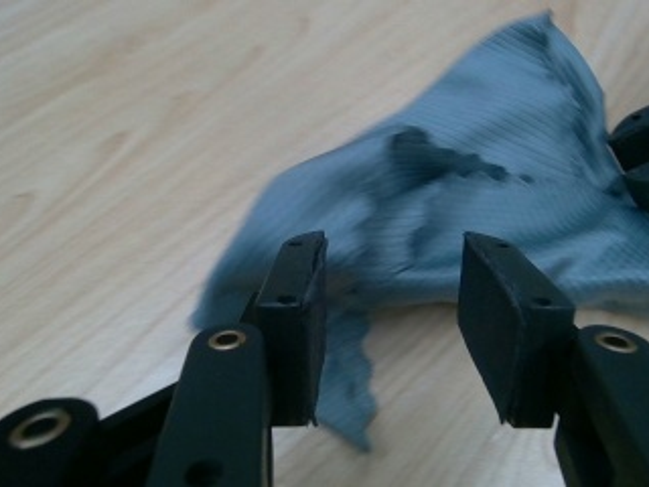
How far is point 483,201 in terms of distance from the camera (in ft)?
0.531

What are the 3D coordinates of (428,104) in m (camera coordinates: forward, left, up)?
(0.195, -0.047, 0.062)

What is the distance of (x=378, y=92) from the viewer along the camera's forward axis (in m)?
0.215

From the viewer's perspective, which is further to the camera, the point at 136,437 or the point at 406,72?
the point at 406,72

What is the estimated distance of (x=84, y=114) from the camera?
9.11 inches

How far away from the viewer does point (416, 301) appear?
15.2 centimetres

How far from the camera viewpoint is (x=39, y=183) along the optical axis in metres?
0.212

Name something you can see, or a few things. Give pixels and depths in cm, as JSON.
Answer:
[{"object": "cloth", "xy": [489, 191], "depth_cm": 16.4}]

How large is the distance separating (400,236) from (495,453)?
74mm

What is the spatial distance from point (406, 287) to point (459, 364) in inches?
1.39

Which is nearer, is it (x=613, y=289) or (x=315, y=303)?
(x=315, y=303)

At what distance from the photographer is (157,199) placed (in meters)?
0.199

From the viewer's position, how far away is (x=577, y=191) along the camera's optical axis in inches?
6.44

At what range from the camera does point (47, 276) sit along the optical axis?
18.6cm

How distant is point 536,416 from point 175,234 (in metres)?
0.155

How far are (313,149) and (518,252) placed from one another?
130mm

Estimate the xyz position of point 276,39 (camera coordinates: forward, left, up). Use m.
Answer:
(0.244, 0.026, 0.112)

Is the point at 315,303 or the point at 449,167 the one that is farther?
the point at 449,167
